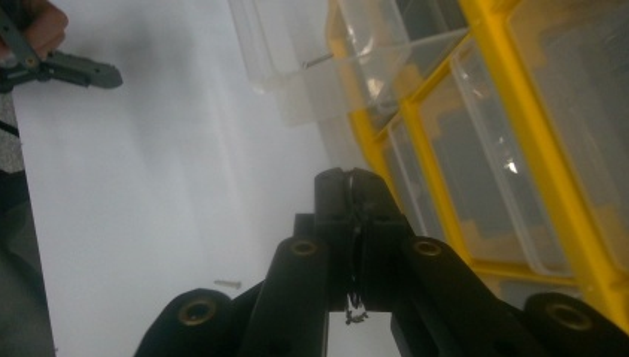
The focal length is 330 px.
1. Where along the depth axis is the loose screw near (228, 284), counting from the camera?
In this image, the depth of the loose screw near (228, 284) is roughly 31.3cm.
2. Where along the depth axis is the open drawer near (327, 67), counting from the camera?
In this image, the depth of the open drawer near (327, 67) is roughly 15.2cm.
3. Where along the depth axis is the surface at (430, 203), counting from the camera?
In this image, the depth of the surface at (430, 203) is roughly 23.5cm.
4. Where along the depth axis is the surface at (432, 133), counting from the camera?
In this image, the depth of the surface at (432, 133) is roughly 21.9cm.
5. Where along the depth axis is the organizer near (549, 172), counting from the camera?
In this image, the depth of the organizer near (549, 172) is roughly 13.2cm.
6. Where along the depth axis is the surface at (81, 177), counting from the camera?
In this image, the depth of the surface at (81, 177) is roughly 32.0cm.
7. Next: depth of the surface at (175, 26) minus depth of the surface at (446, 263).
Measured from the camera, the surface at (175, 26) sits behind the surface at (446, 263) by 29.3cm.
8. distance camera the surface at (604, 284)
The depth of the surface at (604, 284) is 12.2cm.
